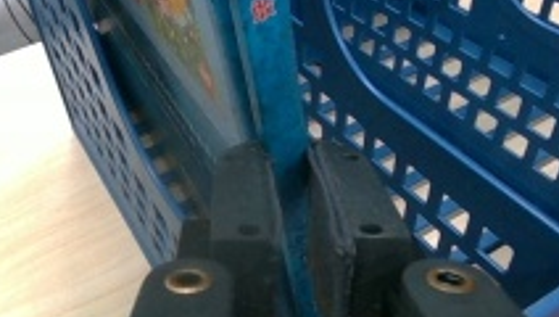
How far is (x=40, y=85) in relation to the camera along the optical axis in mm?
367

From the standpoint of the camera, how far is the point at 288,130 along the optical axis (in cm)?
10.1

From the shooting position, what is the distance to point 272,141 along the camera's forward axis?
0.101m

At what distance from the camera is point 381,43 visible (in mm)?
318

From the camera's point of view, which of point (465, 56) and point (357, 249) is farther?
point (465, 56)

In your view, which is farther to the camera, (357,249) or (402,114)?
(402,114)

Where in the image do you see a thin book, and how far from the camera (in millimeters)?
(254, 9), 88 millimeters

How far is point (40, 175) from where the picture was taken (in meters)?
0.307

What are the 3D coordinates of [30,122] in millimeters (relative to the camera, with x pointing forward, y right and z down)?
(340, -154, -22)

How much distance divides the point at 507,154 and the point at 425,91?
5.4 cm

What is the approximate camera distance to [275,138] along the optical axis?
3.97 inches

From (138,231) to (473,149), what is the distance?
0.560 feet

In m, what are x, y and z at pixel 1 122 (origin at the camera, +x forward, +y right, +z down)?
(0.340, -0.173, -0.022)

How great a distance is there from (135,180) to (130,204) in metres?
0.044

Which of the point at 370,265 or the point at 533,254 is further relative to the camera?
the point at 533,254

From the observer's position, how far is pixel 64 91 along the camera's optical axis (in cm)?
30.4

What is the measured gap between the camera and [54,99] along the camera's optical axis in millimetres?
357

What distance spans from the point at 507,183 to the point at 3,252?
0.816 feet
